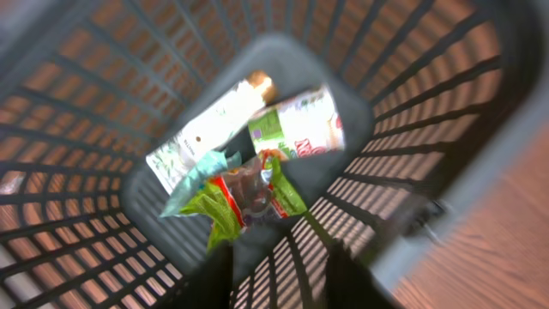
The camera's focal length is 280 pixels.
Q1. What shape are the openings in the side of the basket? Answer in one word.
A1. Slots

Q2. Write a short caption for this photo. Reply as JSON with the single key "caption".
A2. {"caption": "A few wrappers and packets at the bottom of a slotted basket, seen from above"}

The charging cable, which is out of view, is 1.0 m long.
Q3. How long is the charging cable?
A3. 1.0 m long

Q4. What's the length of the vector from the point at (111, 52) to the point at (220, 27)? Use a full sentence.
A4. The point at (111, 52) and the point at (220, 27) are 13.3 cm apart.

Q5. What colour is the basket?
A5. The basket is dark grey.

Q6. Looking at this photo, what's the depth of the white packet located at (202, 136)? Use a full sentence.
A6. Relative to the camera, the white packet located at (202, 136) sits at a depth of 38.6 cm.

Q7. Any idea how far the point at (292, 124) is from the white packet located at (202, 136)? Reply in plain English.
A7. Straight-line distance, the point at (292, 124) to the white packet located at (202, 136): 13.1 cm.

